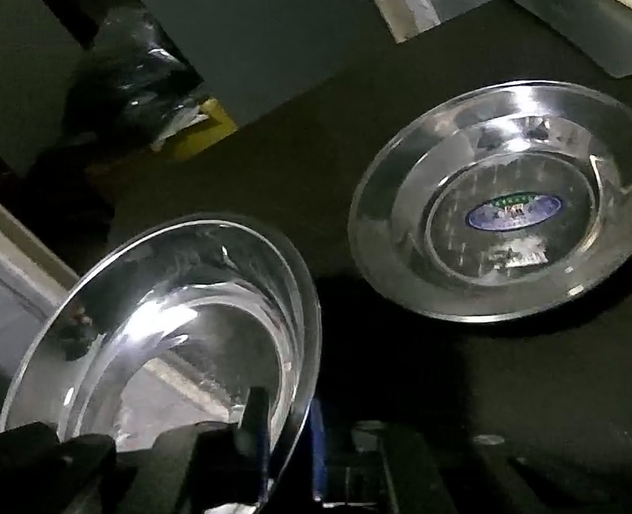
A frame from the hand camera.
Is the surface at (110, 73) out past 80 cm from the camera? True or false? True
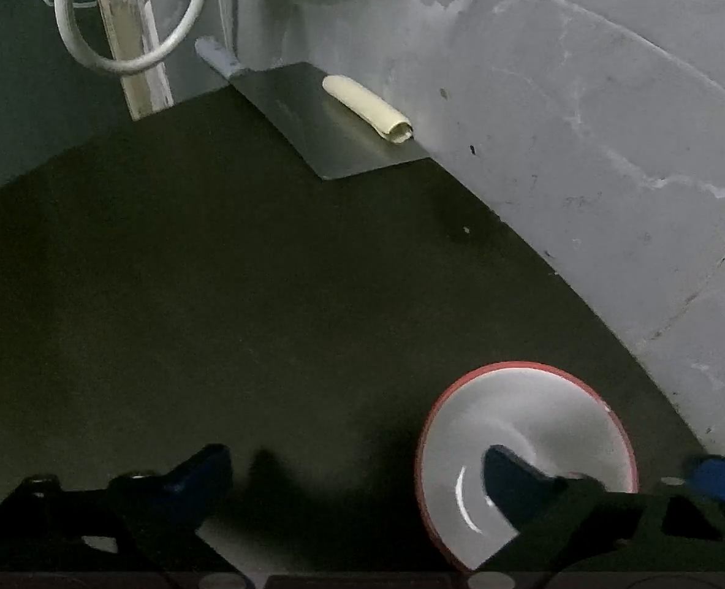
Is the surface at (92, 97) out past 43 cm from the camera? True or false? True
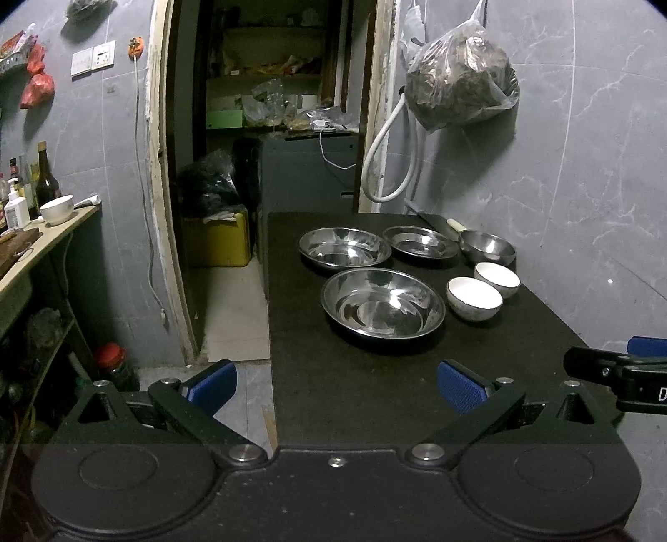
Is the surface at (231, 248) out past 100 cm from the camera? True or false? True
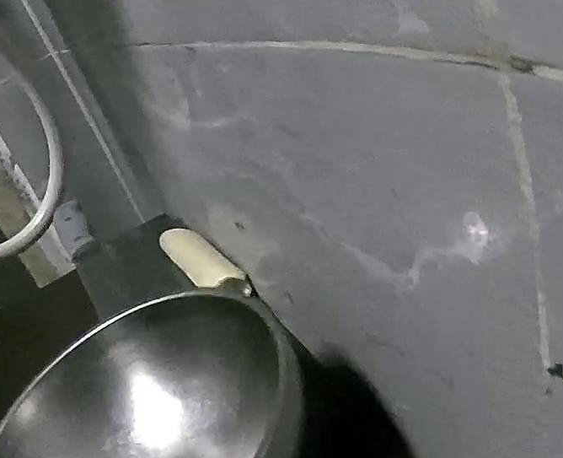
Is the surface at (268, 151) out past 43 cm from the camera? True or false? False
